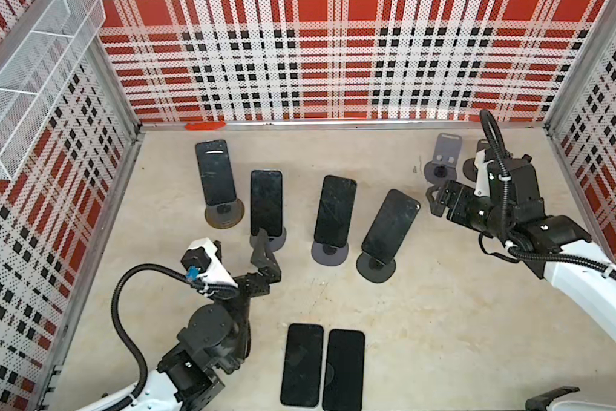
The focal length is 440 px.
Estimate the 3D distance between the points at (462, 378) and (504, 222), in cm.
37.9
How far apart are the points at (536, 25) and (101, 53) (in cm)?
103.9
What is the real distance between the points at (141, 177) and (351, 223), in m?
0.578
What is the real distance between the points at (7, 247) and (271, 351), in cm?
51.4
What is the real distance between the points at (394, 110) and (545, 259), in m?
0.762
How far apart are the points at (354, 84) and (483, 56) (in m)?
0.337
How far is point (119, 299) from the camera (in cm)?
67.0
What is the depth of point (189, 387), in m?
0.599
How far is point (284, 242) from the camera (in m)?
1.001
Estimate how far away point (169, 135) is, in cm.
123.1
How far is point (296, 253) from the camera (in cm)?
99.0
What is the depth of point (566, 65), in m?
1.122
